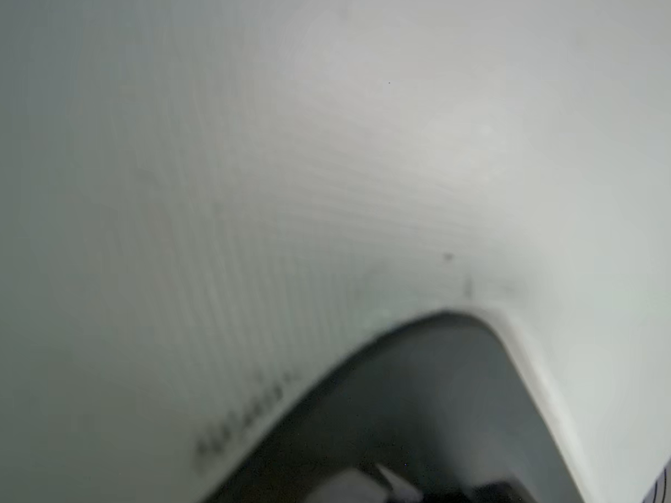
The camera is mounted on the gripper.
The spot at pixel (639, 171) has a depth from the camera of 8 cm.
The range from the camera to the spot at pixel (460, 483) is 9 cm.
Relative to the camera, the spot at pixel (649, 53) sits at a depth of 7 cm.
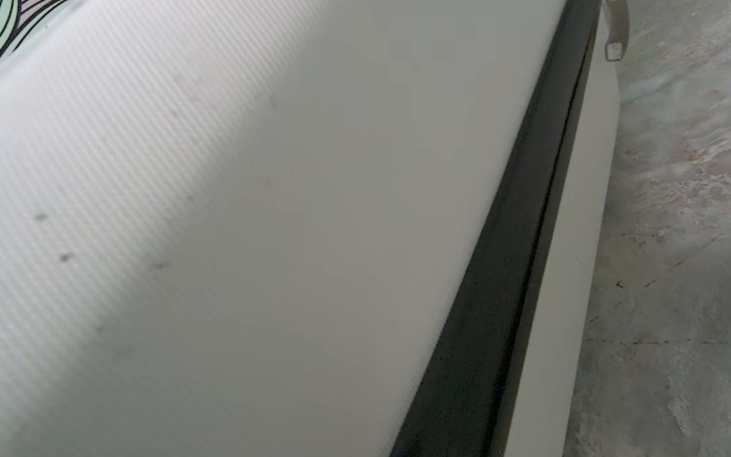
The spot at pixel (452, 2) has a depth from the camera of 10 cm.
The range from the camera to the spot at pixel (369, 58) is 9 cm.
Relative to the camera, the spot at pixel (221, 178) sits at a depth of 7 cm.
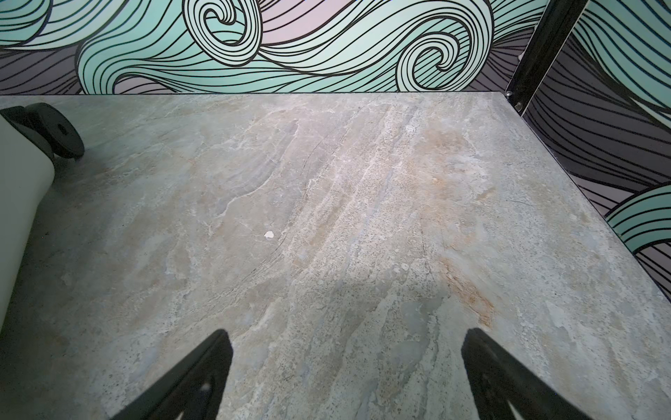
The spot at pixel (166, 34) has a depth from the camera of 36 cm.
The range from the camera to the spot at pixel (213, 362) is 9 cm.
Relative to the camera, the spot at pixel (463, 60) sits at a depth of 38 cm.
